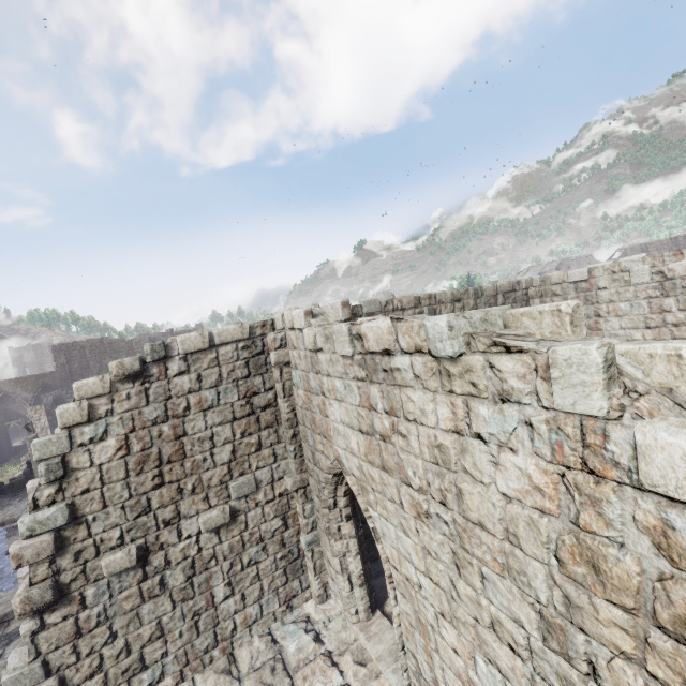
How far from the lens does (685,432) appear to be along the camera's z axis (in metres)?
1.79

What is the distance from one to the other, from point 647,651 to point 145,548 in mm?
7690

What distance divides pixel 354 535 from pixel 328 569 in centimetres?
162

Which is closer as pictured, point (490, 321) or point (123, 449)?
point (490, 321)

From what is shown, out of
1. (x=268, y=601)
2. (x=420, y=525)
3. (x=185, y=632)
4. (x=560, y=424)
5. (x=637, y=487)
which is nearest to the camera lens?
(x=637, y=487)

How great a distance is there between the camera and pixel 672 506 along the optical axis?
1943mm

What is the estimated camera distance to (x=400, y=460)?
14.1 feet

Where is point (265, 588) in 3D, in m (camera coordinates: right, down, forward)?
(-1.78, 5.63, 7.85)

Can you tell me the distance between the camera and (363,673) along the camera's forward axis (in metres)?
6.45

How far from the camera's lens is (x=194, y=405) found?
23.2 ft

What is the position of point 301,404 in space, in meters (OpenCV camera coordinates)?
(-0.88, 1.31, 7.30)

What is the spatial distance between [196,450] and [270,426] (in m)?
1.59

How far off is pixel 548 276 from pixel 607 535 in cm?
1153

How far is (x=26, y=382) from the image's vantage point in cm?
4447

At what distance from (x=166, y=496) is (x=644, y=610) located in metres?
7.36

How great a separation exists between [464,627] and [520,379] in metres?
3.20

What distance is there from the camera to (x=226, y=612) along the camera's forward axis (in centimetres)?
744

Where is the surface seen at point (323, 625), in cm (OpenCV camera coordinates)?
(-44, 625, 759)

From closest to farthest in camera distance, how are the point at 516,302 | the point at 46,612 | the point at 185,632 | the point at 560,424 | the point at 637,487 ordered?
the point at 637,487 < the point at 560,424 < the point at 46,612 < the point at 185,632 < the point at 516,302

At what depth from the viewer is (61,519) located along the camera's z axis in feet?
19.9

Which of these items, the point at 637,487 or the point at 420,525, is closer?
the point at 637,487

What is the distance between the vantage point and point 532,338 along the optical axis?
2.84 metres
